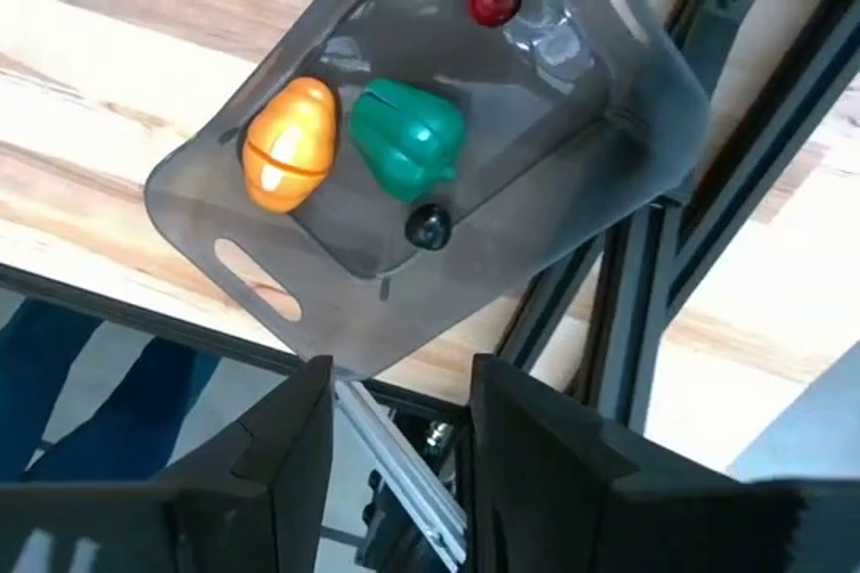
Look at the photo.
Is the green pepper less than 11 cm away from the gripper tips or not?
No
